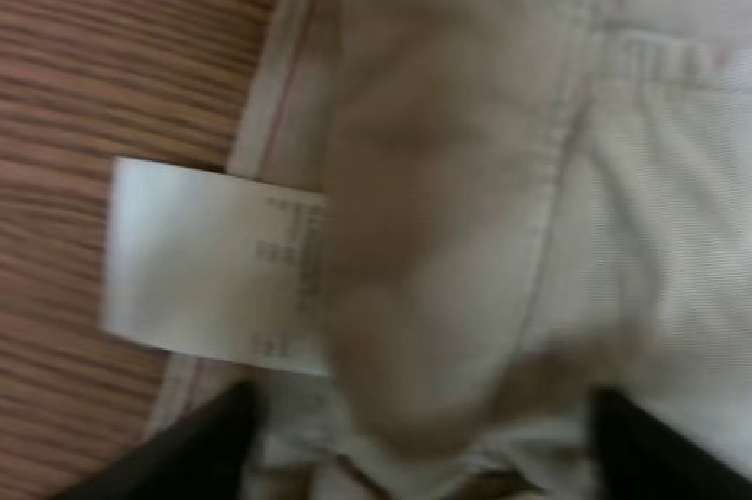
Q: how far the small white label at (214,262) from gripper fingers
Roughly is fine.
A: 5 centimeters
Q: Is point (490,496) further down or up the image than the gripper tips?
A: down
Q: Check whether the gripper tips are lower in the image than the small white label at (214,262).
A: yes
